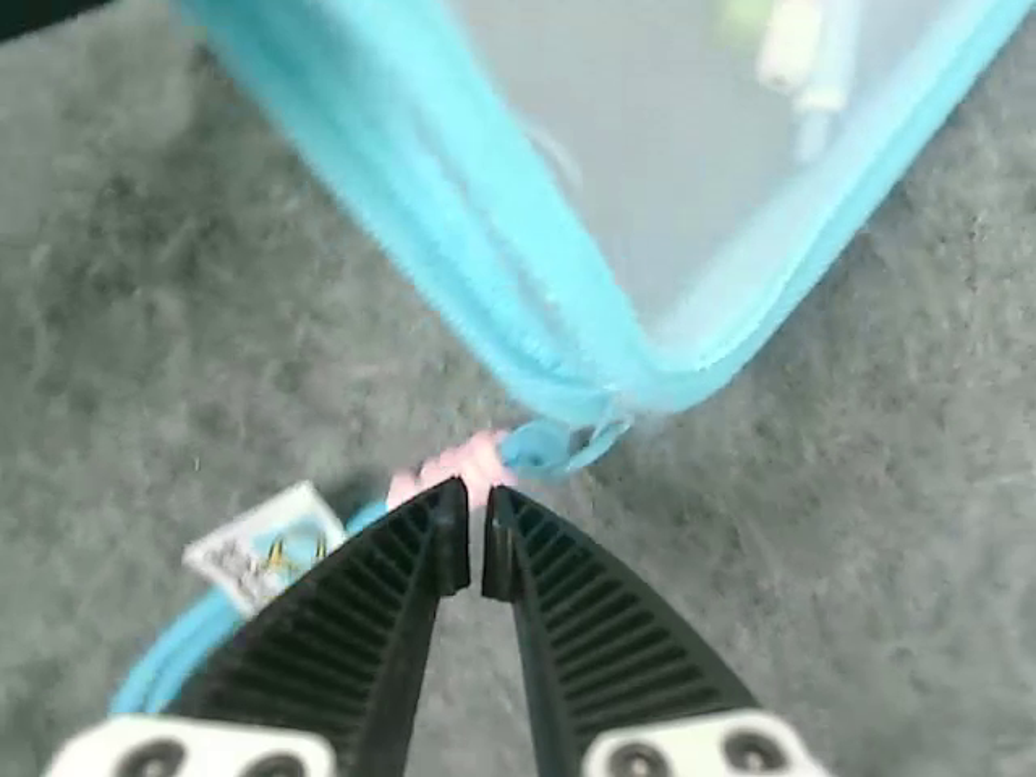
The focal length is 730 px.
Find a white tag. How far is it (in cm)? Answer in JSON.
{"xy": [253, 557], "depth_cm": 17.5}
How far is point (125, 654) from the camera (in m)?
0.180
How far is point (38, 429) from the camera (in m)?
0.171
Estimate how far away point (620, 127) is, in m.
0.190
